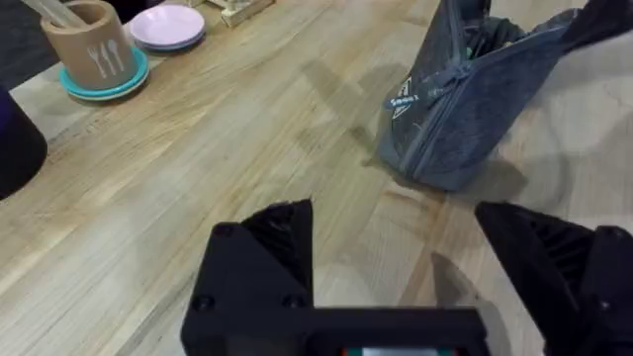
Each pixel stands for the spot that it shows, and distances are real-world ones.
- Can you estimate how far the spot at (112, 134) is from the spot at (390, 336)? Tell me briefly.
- About 323 millimetres, straight-line.
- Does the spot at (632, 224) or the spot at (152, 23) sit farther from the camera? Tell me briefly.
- The farther one is the spot at (152, 23).
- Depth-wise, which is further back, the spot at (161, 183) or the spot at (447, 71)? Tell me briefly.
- Probably the spot at (161, 183).
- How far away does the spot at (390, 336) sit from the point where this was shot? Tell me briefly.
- Its depth is about 73 millimetres.
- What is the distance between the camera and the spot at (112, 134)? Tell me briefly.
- The camera is 321 millimetres from the spot at (112, 134).
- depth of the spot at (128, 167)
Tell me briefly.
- About 301 millimetres from the camera.
